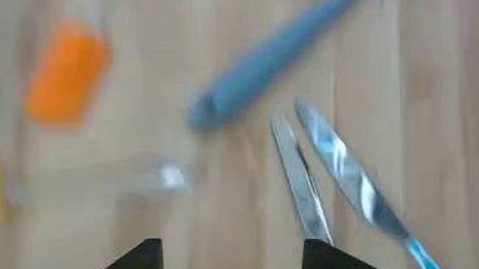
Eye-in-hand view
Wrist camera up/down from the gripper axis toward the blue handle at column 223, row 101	up
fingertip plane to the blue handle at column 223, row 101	14.3 centimetres
